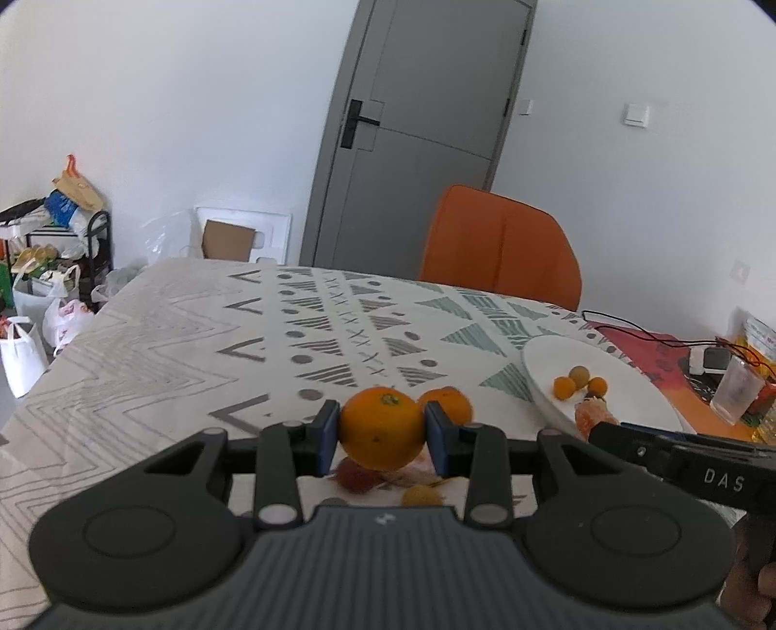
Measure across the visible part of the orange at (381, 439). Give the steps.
Actual size ~ 3.4 cm
Opposite edges: (381, 386), (381, 470)
Size in pixels = 470 - 386 = 84 px
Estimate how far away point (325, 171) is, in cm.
149.4
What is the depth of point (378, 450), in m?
0.13
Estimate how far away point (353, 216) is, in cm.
163.2
